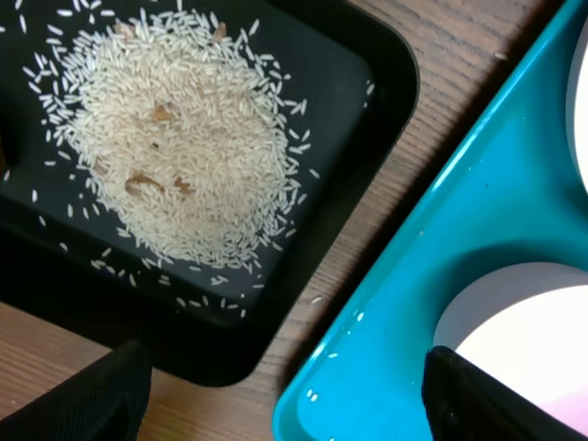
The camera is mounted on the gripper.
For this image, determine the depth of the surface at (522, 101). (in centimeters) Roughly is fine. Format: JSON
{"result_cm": 19}
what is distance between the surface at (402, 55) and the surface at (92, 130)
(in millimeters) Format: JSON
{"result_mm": 147}
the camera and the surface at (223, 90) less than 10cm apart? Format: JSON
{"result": false}
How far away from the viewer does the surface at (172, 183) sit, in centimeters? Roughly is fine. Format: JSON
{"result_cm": 19}
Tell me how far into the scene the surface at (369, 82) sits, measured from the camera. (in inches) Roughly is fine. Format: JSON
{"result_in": 7}
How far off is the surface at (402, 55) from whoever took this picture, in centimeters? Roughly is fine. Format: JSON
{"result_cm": 15}
